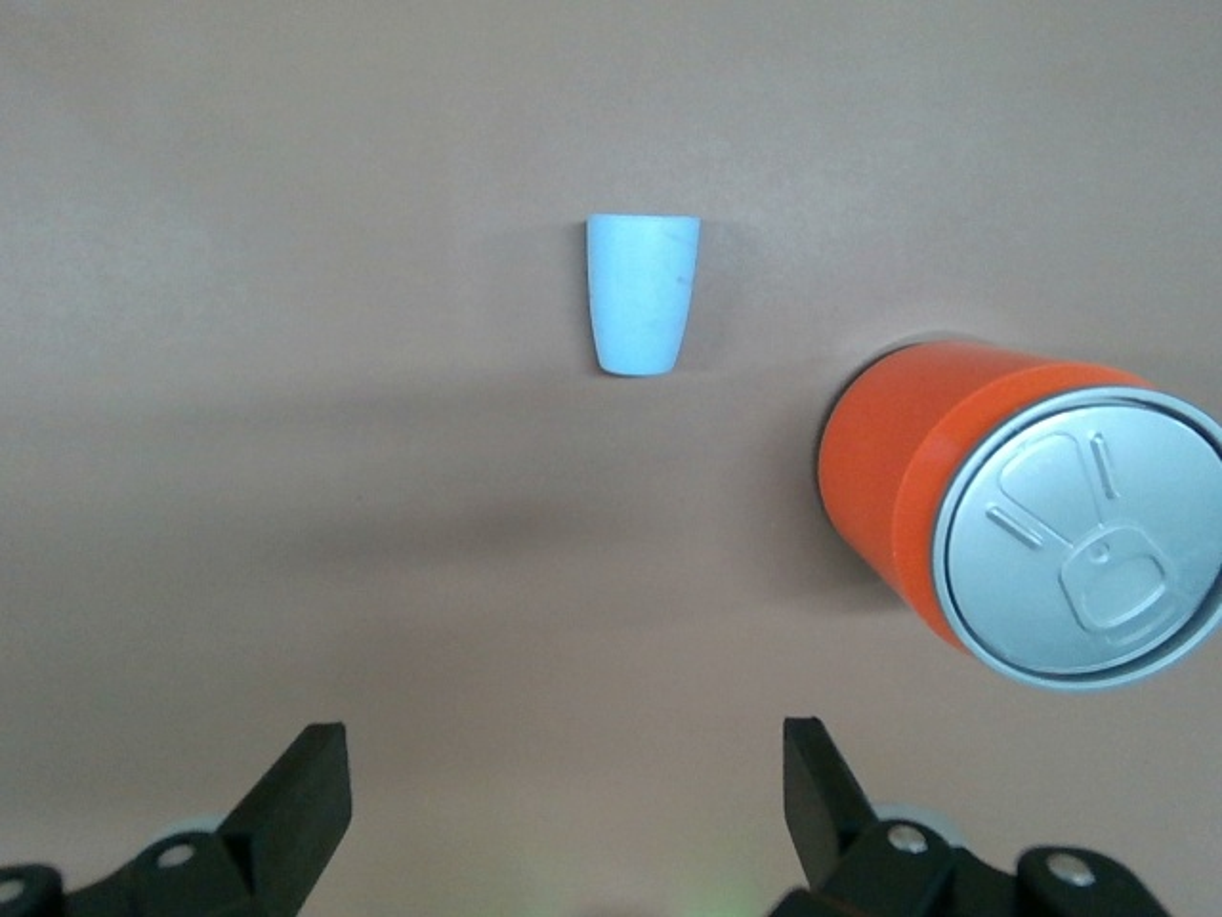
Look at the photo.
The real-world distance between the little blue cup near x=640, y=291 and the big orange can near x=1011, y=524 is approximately 258 mm.
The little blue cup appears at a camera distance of 482 mm.
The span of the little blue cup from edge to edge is 73 mm.
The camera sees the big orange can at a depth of 373 mm.
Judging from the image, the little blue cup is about 108 mm long.
